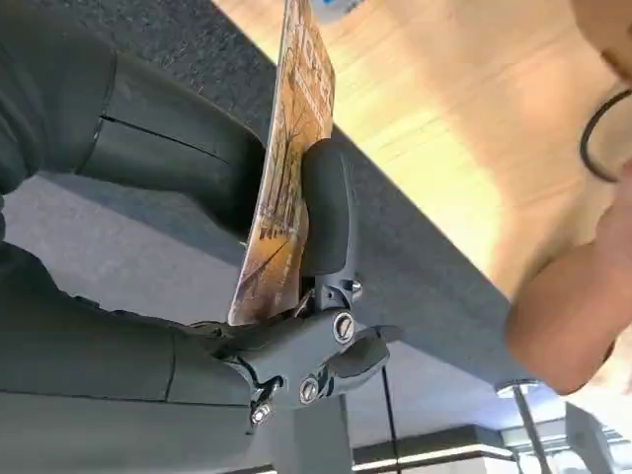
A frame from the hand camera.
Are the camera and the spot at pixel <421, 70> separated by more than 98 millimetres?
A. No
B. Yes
B
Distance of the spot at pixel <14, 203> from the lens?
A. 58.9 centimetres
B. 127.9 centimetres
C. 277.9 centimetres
B
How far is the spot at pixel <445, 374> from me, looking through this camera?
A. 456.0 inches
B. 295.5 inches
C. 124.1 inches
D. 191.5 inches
C
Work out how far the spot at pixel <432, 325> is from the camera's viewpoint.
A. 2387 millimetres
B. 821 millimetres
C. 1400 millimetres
A
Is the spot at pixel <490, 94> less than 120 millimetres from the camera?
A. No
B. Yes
A
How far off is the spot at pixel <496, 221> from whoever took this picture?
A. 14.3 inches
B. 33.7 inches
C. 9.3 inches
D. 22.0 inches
A
